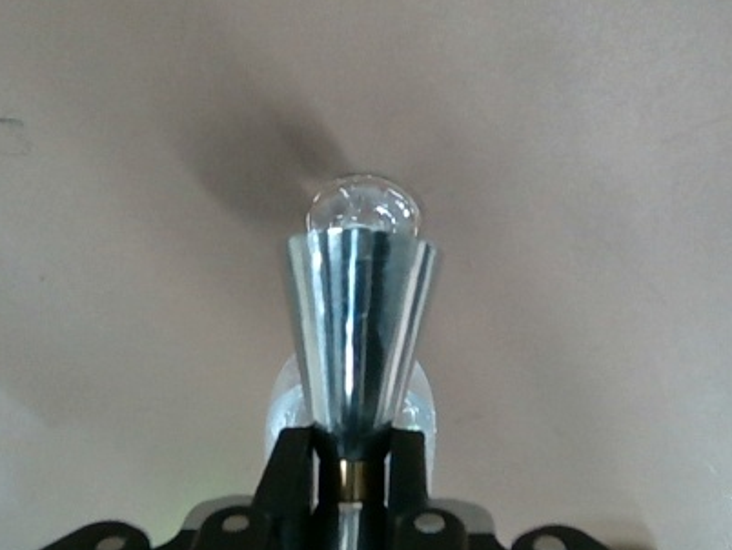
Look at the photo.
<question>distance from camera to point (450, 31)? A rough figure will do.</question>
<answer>0.34 metres.</answer>
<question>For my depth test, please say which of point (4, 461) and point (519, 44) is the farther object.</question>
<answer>Point (4, 461).</answer>
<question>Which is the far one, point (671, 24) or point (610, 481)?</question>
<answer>Point (610, 481).</answer>
